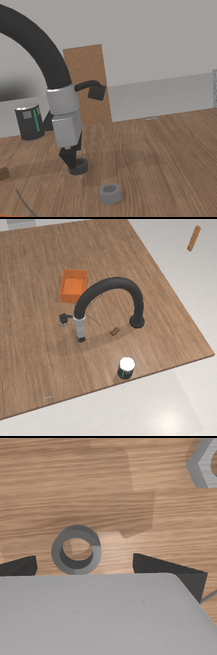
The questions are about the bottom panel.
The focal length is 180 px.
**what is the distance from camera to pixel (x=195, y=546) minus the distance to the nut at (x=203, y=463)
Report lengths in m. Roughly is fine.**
0.05

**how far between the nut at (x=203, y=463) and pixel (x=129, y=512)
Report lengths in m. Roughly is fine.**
0.07

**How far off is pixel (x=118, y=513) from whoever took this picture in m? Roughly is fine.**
0.17

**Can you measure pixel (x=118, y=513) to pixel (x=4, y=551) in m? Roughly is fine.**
0.12

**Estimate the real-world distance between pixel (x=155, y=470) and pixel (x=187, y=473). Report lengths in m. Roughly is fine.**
0.03

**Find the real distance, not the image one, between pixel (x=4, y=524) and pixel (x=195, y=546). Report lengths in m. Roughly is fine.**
0.20

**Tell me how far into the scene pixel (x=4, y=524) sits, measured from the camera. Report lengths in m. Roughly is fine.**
0.17

